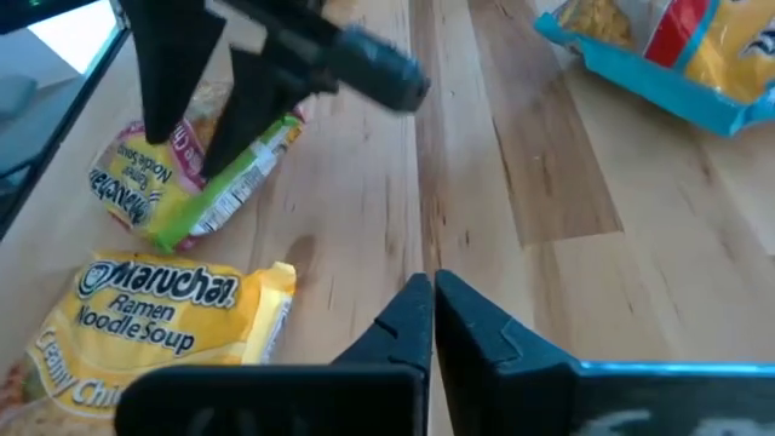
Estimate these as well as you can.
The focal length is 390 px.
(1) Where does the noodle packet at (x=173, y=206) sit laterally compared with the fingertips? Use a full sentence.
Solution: The left/right displacement of the noodle packet at (x=173, y=206) relative to the tool tip is 5.0 inches to the left.
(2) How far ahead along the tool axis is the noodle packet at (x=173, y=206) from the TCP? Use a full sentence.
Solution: Ignoring sideways offset, the noodle packet at (x=173, y=206) is ahead of the fingertips along the tool axis by 3.9 inches.
